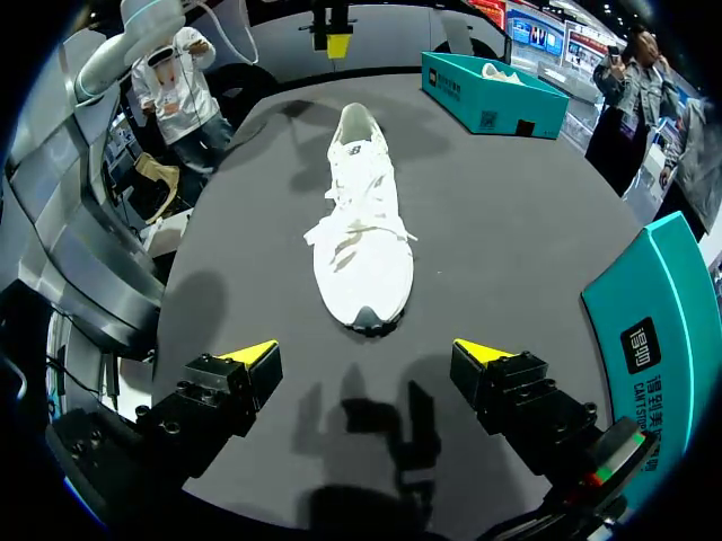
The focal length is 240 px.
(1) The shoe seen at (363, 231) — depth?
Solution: 22.6 centimetres.
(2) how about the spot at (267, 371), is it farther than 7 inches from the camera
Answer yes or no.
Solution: No.
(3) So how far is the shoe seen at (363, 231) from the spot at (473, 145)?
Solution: 36.0 centimetres.
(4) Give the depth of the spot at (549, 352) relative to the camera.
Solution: 19.5 centimetres.
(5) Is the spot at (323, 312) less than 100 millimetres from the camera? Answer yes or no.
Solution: No.
